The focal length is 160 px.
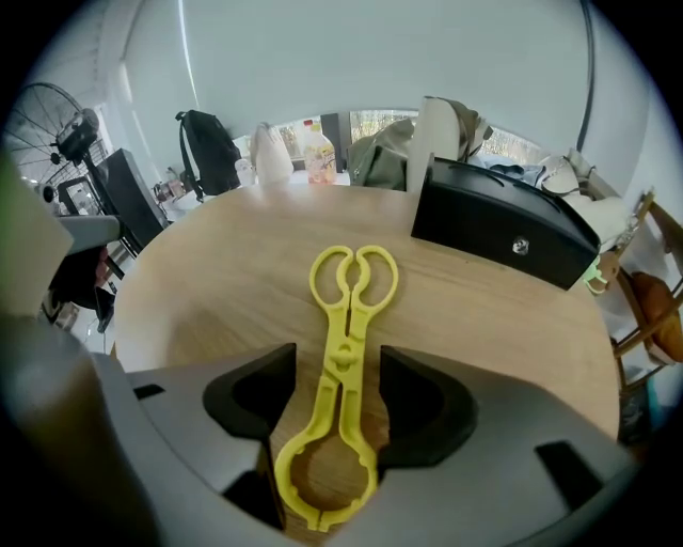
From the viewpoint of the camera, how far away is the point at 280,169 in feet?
1.75

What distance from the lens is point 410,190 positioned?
1.193ft

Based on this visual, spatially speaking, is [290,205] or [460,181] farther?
[290,205]

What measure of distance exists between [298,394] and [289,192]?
377 mm

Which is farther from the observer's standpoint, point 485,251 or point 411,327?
point 485,251

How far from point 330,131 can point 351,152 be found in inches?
12.00

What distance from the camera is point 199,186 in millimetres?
702

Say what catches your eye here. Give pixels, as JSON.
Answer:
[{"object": "black box", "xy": [497, 231]}]

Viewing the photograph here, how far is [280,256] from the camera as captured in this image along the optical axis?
0.630 ft

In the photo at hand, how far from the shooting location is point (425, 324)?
0.399ft

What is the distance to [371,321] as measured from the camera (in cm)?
12.9

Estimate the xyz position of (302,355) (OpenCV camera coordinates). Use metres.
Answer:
(-0.029, 0.067, 0.115)

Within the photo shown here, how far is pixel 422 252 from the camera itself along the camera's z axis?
0.18 metres

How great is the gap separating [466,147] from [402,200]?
0.19m

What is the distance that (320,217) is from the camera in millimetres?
248

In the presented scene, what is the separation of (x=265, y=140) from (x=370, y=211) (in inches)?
19.05

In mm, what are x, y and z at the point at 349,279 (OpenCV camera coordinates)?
(10, 10, 160)

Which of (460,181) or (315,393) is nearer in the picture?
(315,393)
